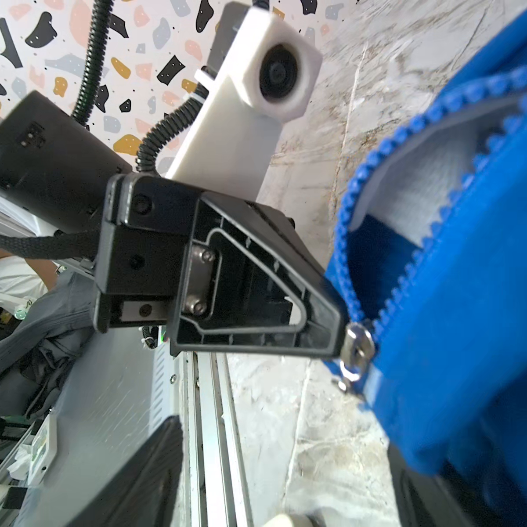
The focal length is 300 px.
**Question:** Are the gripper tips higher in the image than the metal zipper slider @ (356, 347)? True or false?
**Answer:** False.

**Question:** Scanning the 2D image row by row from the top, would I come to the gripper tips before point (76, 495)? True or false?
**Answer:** True.

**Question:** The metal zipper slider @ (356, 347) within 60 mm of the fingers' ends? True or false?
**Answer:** True.

